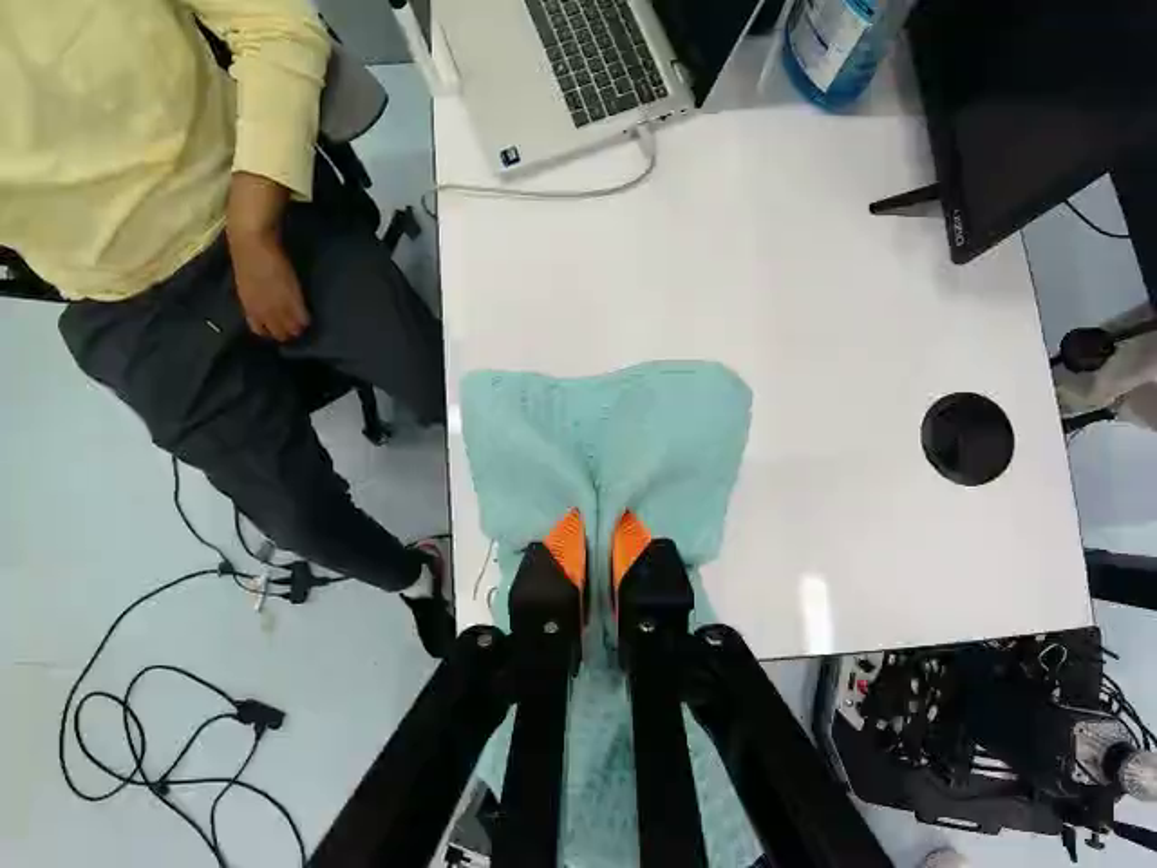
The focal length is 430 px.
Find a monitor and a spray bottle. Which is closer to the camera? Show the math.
Monitor: at (1042, 107), depth ~ 29.2 cm
Spray bottle: at (836, 42), depth ~ 38.7 cm
Comparison: 29.2 < 38.7
Closer to the camera: monitor
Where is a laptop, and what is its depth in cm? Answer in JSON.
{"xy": [588, 64], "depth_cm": 44.7}
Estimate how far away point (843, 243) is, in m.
0.43
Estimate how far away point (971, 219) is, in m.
0.36
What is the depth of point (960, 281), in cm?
42.3
